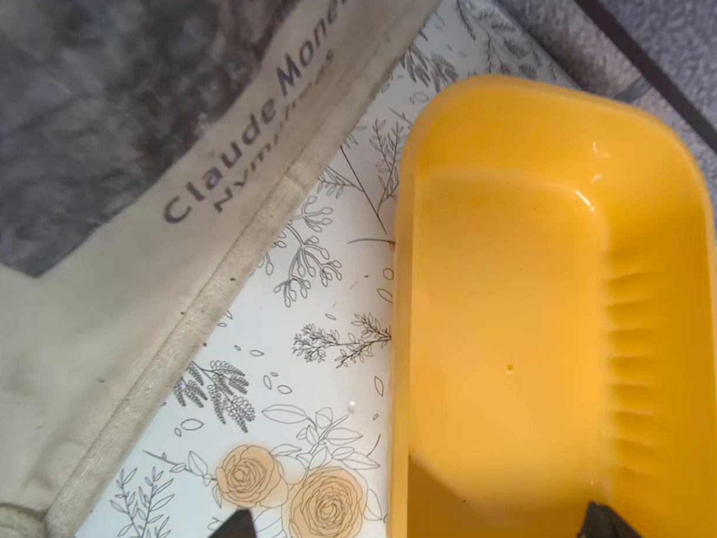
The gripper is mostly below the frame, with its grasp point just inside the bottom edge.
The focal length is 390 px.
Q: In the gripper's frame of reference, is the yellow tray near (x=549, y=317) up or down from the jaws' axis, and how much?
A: down 3.2 centimetres
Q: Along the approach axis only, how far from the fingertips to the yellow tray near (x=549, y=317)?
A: approximately 15.5 centimetres
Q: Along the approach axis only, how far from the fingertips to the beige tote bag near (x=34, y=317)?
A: approximately 3.1 centimetres
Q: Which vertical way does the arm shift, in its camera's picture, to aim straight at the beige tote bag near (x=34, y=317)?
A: up
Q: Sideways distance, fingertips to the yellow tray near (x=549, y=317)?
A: right 8.4 centimetres
